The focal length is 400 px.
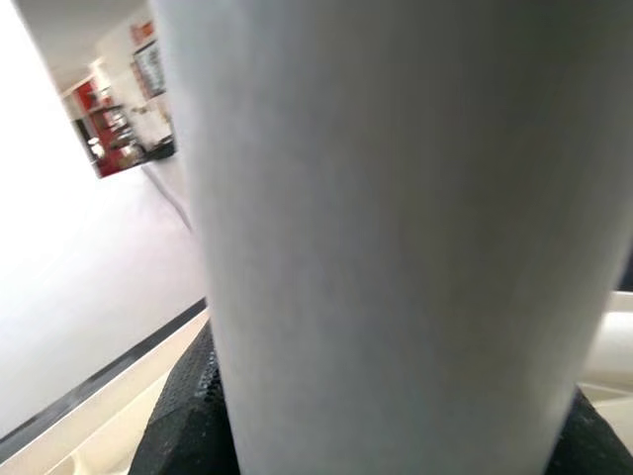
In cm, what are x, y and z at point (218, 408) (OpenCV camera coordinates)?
(-1.6, 2.8, 6.4)

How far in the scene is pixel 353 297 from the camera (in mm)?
50

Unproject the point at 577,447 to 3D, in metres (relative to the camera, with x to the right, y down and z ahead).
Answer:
(0.041, 0.033, 0.061)

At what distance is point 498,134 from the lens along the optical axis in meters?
0.04

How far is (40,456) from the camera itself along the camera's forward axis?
0.31 m

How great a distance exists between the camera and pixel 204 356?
6.9 centimetres

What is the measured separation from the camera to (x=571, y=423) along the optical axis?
64 mm

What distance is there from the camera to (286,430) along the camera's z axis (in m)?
0.06

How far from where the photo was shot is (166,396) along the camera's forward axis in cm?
6.8

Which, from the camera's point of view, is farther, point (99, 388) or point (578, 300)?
point (99, 388)

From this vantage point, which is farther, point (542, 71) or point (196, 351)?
point (196, 351)

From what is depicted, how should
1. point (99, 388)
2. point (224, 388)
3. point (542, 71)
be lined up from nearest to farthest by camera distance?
point (542, 71) → point (224, 388) → point (99, 388)

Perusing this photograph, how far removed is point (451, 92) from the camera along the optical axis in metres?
0.04

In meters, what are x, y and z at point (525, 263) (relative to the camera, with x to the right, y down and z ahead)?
(0.026, 0.004, 0.049)

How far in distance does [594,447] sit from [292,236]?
57 mm

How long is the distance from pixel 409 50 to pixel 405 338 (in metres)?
0.03

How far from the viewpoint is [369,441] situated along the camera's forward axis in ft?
0.19

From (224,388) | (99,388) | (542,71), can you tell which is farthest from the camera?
(99,388)

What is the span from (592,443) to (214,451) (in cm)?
5.8

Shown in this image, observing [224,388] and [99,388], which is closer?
[224,388]

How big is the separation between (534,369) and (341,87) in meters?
0.05

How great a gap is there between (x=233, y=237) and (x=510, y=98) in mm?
37
